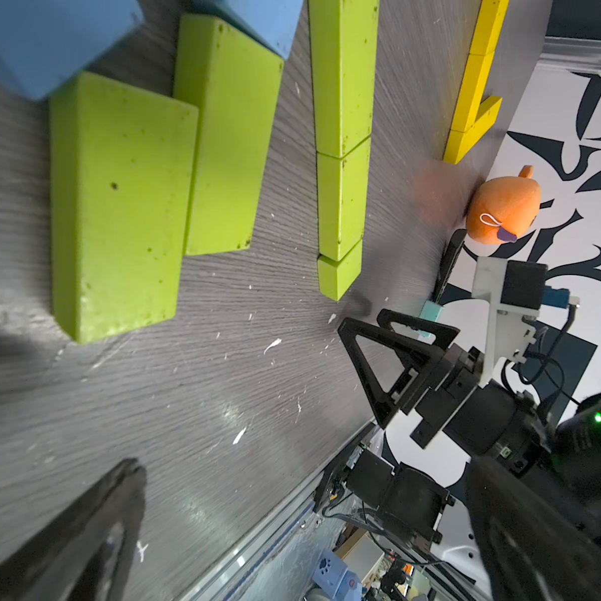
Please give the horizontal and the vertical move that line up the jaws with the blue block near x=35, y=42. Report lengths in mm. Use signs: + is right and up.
(-47, 98)

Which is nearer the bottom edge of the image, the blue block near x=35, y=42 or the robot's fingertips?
the robot's fingertips

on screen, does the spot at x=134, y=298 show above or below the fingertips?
above

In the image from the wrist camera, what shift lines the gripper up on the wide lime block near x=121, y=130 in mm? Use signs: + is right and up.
(-41, 84)

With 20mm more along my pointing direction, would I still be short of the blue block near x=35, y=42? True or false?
false

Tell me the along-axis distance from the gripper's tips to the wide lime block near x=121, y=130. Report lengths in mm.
22

